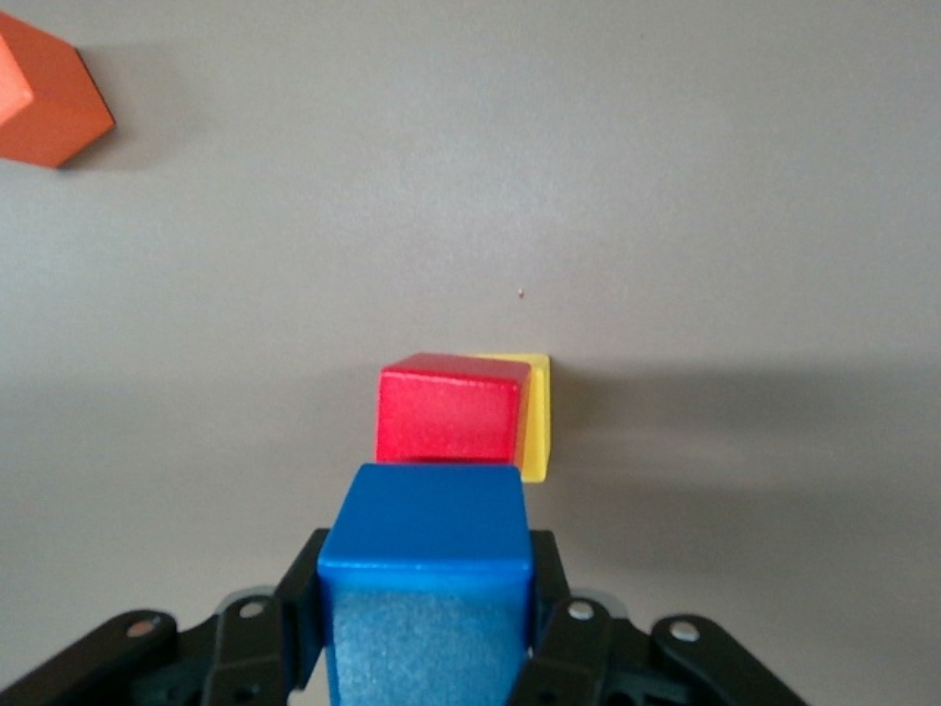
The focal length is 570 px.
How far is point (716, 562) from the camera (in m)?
0.282
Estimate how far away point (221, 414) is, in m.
0.322
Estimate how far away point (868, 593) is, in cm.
27.0
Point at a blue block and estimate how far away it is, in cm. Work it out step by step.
Location: (428, 596)
Edge pixels: (321, 583), (530, 583)
Size in the image = 530 - 321 = 209 px
Actual size ≈ 4.8 cm
Distance from the camera = focal length × actual size / size in the image = 570 × 4.8 / 209 = 13.1 cm
